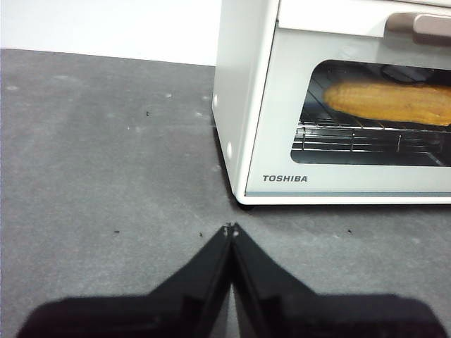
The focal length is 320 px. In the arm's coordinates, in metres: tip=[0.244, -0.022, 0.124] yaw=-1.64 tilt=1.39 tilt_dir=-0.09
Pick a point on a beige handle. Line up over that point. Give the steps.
Beige handle: at (428, 28)
Going straight down, the gripper lands: below the picture
Error right in the picture: about 0.107 m
Error up in the picture: about 0.116 m
Picture right, in the arm's axes = (cos(yaw), sin(yaw)) = (cos(-1.64), sin(-1.64)) = (-0.069, -0.998)
Picture up, in the arm's axes = (-sin(yaw), cos(yaw)) = (0.998, -0.069)
Move = error right * picture right + error up * picture up = 0.107 * (-0.069, -0.998) + 0.116 * (0.998, -0.069) = (0.108, -0.115) m
New position = tip + move = (0.244, -0.022) + (0.108, -0.115) = (0.352, -0.137) m
Length of the move = sqrt(0.108^2 + (-0.115)^2) = 0.158 m
Lined up before the move (within 0.02 m)? 0.158 >= 0.02, so no
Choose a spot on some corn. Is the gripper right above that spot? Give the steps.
Corn: at (418, 103)
Going straight down, the gripper lands: below the picture
Error right in the picture: about 0.149 m
Error up in the picture: about 0.160 m
Picture right, in the arm's axes = (cos(yaw), sin(yaw)) = (cos(-1.64), sin(-1.64)) = (-0.069, -0.998)
Picture up, in the arm's axes = (-sin(yaw), cos(yaw)) = (0.998, -0.069)
Move = error right * picture right + error up * picture up = 0.149 * (-0.069, -0.998) + 0.160 * (0.998, -0.069) = (0.149, -0.160) m
New position = tip + move = (0.244, -0.022) + (0.149, -0.160) = (0.393, -0.182) m
Length of the move = sqrt(0.149^2 + (-0.160)^2) = 0.219 m
Lined up (within 0.02 m)? 0.219 >= 0.02, so no
